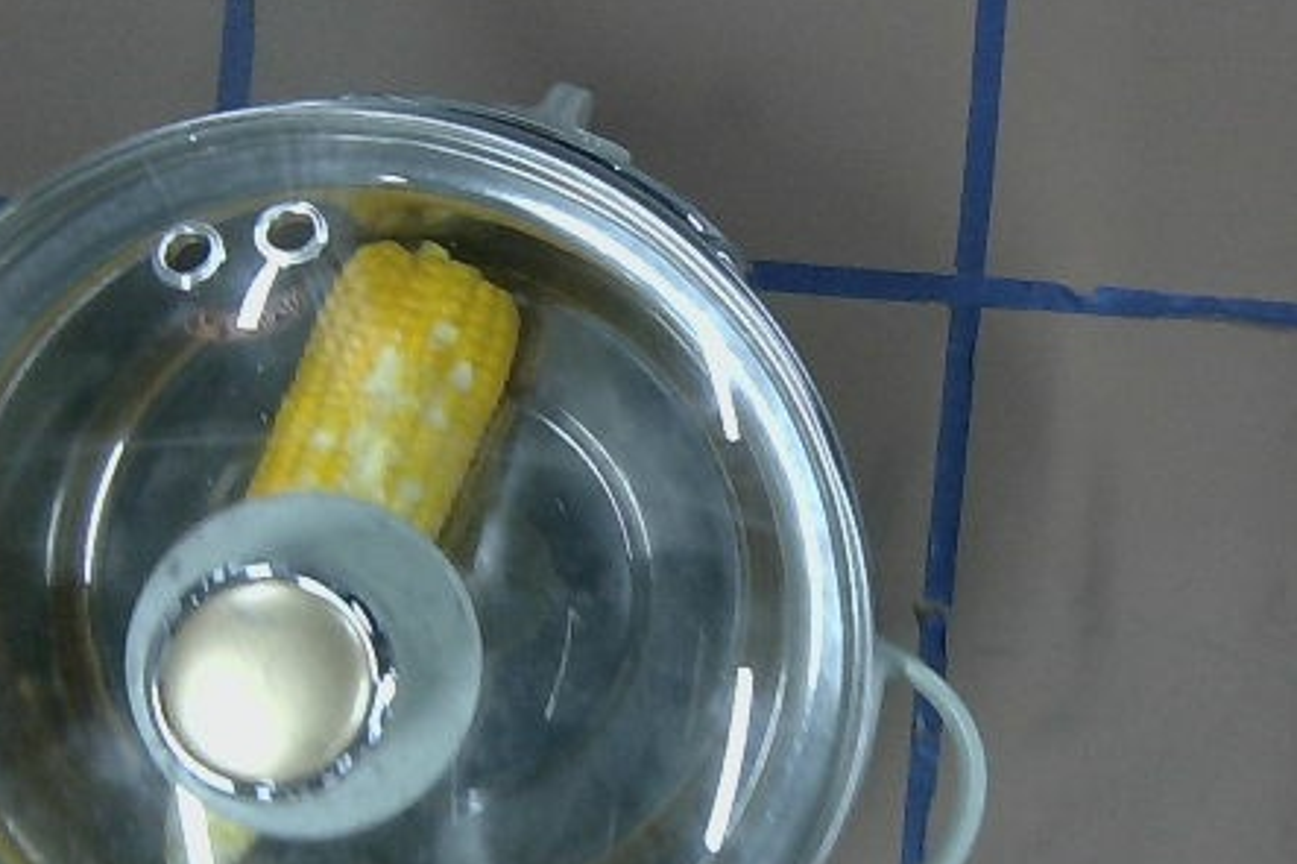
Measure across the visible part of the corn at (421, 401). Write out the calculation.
Physical size ≈ 4.8 cm
Endpoints: (306, 353), (484, 428)
Apparent size = sqrt((484 - 306)^2 + (428 - 353)^2) = 193 px
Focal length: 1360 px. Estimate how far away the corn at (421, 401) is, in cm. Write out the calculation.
Distance from the camera = focal length * physical size / apparent size = 1360 * 4.8 / 193 = 33.8 cm
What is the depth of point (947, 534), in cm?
44.6
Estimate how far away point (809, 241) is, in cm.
44.1
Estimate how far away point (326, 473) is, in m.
0.342
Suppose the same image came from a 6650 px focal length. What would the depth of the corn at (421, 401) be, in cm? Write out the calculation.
Distance from the camera = focal length * physical size / apparent size = 6650 * 4.8 / 193 = 165.4 cm
